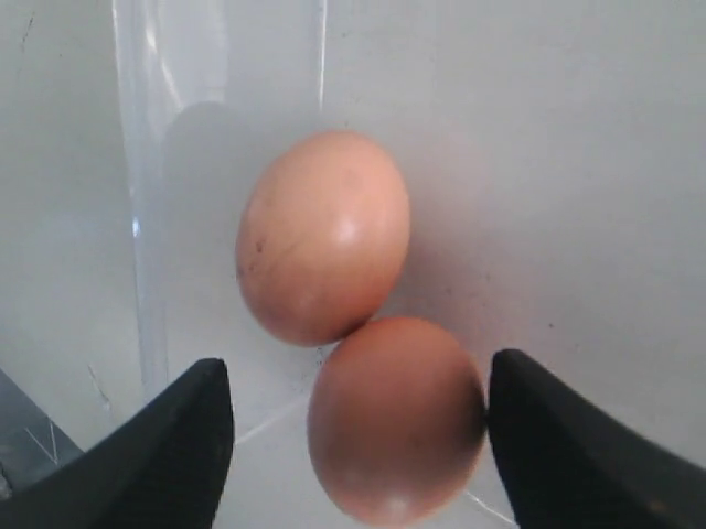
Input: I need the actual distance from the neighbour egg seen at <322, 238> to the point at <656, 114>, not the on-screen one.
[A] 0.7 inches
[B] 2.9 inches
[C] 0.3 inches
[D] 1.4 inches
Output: B
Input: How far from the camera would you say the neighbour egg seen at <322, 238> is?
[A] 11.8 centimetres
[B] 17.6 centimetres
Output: A
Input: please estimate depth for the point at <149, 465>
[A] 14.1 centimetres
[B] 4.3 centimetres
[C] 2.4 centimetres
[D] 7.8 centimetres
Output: D
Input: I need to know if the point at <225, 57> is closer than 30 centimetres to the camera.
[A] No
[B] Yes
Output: B
